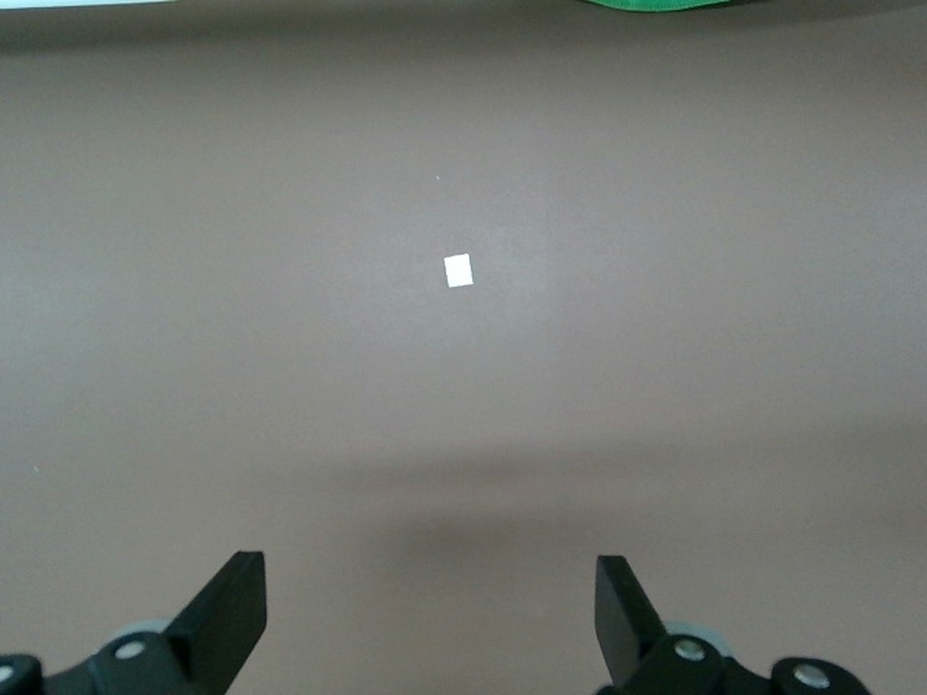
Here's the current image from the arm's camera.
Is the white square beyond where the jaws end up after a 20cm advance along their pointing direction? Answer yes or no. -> Yes
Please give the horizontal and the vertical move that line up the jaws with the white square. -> Right by 0.0cm, up by 11.2cm
